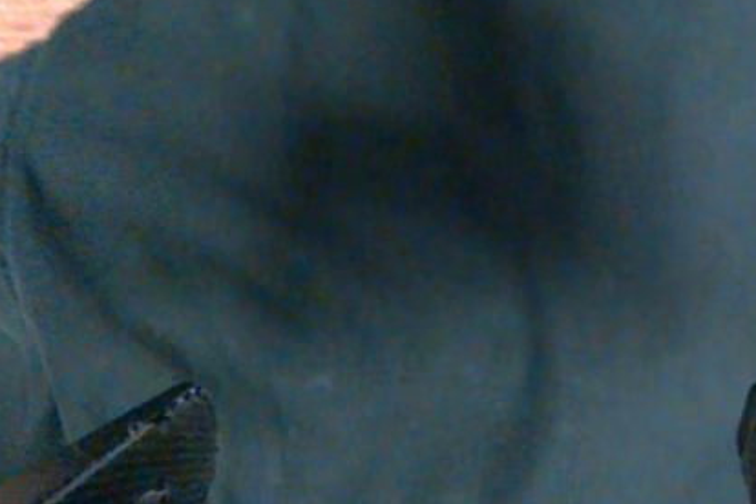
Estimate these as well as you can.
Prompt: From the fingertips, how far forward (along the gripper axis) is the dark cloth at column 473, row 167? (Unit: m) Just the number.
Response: 0.127

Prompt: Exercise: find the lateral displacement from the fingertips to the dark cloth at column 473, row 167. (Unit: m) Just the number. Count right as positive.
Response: 0.002

